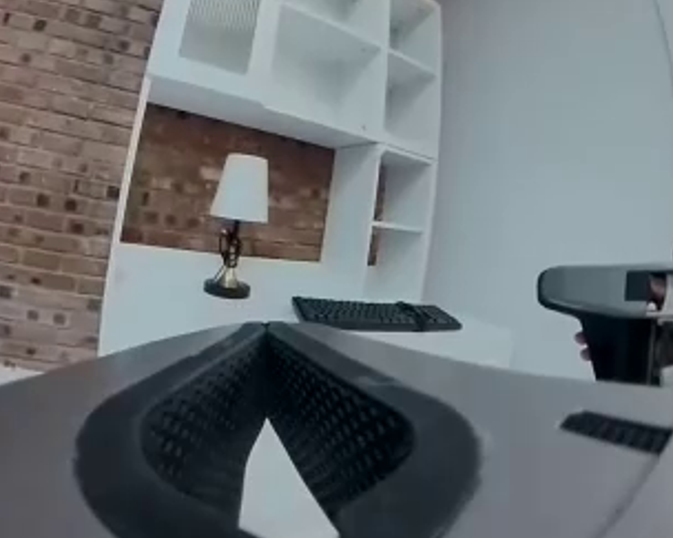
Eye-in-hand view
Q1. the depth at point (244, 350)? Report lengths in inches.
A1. Roughly 4.1 in from the viewpoint.

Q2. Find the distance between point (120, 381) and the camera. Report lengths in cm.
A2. Roughly 7.3 cm from the viewpoint.

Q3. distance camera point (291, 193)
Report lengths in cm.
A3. 120.0 cm, roughly.

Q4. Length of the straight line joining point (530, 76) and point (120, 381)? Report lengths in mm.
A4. Around 1596 mm, point to point.

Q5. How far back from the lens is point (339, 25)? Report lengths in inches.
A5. 32.7 in from the camera.

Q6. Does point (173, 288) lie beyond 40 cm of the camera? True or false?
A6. true

